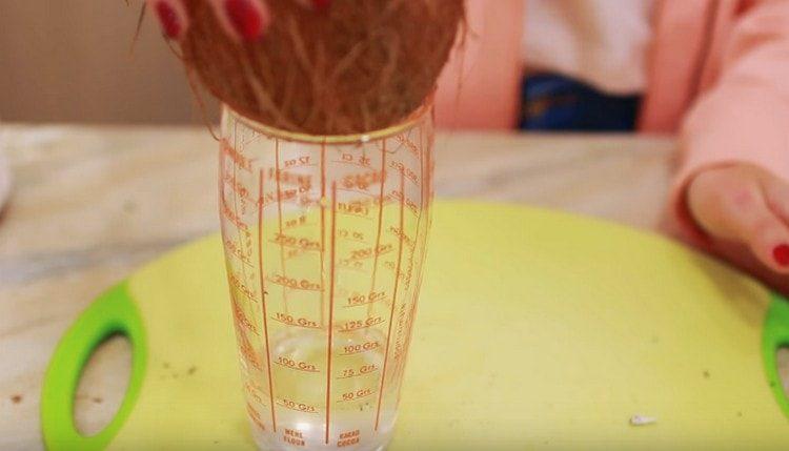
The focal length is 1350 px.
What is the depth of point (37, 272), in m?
0.81
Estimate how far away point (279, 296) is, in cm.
61.5
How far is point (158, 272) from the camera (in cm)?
79.1
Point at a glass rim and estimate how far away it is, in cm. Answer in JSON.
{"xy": [336, 139], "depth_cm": 54.7}
